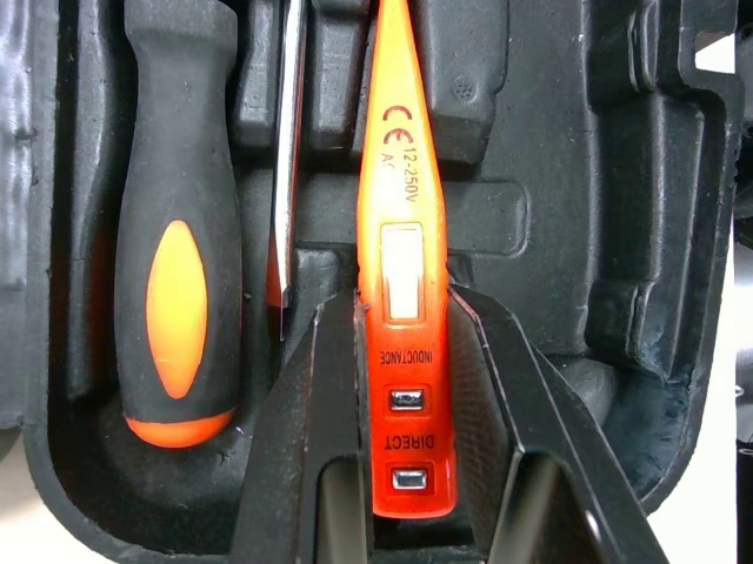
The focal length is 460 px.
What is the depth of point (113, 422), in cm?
10.2
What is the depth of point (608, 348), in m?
0.126
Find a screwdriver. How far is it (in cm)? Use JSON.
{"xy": [179, 228], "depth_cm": 9.2}
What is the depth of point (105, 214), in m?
0.097
